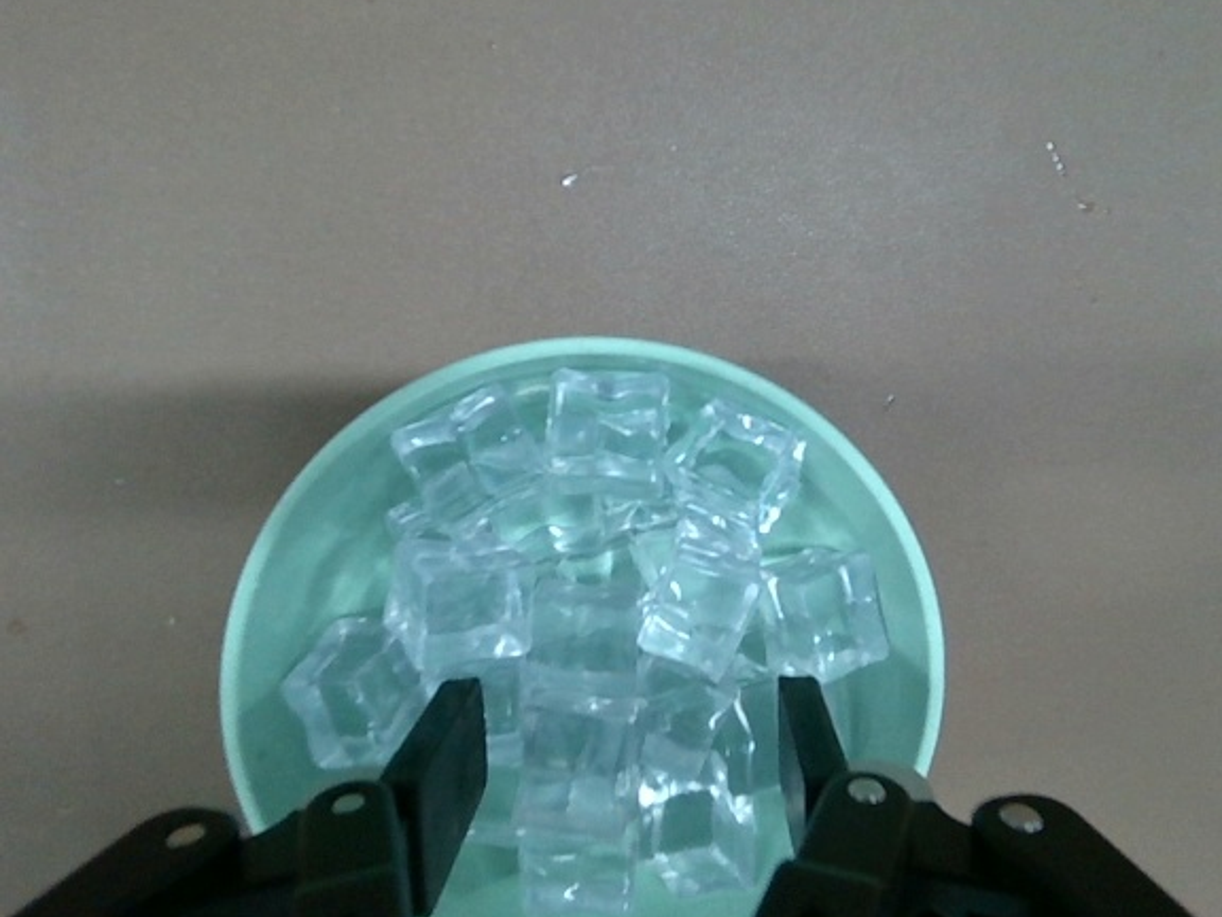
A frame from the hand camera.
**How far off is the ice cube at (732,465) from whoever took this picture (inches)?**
About 6.6 inches.

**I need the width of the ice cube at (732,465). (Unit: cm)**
Close to 2.5 centimetres.

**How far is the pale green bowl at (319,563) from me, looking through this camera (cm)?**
About 15.6 centimetres.

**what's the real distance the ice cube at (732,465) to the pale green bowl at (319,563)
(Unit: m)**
Roughly 0.082 metres.

